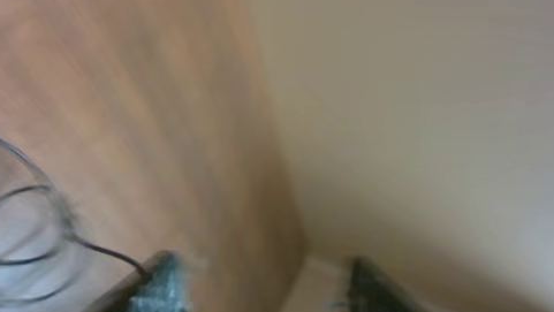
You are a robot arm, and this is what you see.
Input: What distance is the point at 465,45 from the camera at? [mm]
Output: 457
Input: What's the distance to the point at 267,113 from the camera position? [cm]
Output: 69.7
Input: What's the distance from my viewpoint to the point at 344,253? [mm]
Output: 951
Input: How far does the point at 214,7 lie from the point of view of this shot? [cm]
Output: 54.2
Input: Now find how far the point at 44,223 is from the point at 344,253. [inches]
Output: 28.6
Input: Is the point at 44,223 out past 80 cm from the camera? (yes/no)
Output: No.
